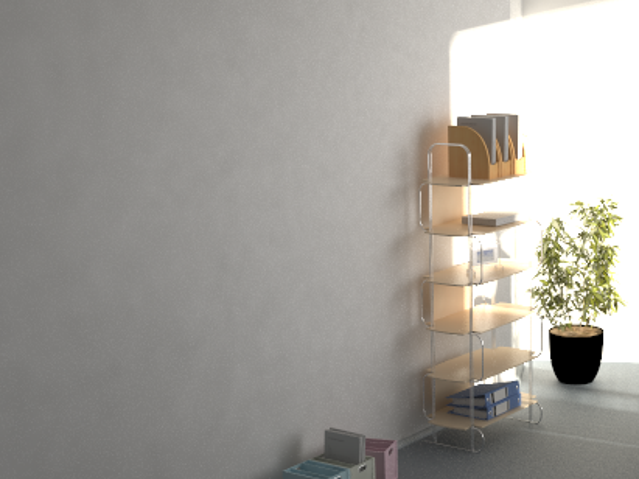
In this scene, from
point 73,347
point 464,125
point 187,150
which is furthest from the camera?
point 464,125

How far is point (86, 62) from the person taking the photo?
533 cm

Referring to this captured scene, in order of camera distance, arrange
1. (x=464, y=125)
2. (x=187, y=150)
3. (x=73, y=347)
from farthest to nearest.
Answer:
1. (x=464, y=125)
2. (x=187, y=150)
3. (x=73, y=347)

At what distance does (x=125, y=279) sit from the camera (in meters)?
5.57

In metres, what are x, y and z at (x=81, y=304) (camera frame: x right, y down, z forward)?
(-0.90, 0.25, 5.40)

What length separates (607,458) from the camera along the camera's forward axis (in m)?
6.79

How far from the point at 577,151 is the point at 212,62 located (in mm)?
3271

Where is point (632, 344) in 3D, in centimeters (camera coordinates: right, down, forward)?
(197, 66, 855)

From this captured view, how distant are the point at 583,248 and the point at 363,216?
5.99 ft

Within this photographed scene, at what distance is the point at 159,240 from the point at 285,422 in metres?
1.20

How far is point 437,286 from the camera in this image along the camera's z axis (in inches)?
281

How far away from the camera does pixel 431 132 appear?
7.10 metres

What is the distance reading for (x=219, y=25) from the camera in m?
5.86

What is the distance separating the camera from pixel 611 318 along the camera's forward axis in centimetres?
855

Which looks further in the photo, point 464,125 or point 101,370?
point 464,125

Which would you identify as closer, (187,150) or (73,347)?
(73,347)

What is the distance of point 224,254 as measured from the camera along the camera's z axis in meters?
5.99

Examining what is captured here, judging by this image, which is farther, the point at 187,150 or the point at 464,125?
the point at 464,125

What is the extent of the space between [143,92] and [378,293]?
183 cm

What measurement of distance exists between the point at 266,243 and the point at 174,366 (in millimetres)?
734

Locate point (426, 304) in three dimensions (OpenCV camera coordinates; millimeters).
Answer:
(561, 337, 7200)

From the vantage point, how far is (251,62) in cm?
602

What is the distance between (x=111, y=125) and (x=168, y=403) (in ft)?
3.89
